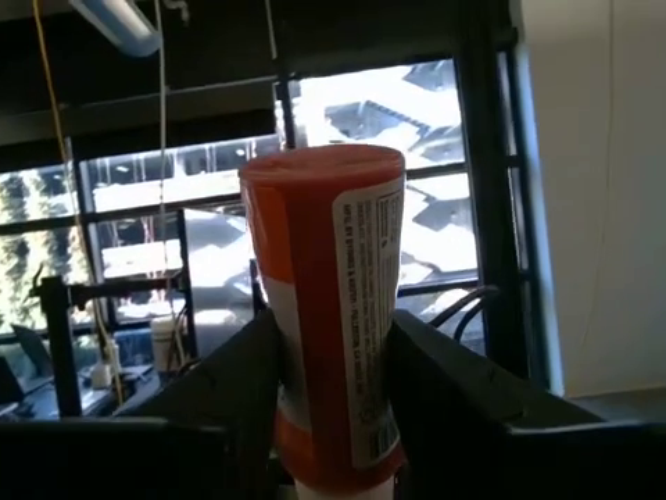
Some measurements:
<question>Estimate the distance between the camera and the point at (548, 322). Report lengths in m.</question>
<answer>2.76</answer>
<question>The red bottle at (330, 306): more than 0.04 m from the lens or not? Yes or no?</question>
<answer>Yes</answer>
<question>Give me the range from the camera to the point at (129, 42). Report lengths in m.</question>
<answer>2.05</answer>
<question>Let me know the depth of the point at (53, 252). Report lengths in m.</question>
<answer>3.01</answer>
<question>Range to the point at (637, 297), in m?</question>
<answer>2.70</answer>
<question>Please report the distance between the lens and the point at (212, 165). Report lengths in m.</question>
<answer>2.99</answer>
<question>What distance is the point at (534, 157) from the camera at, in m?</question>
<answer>2.64</answer>
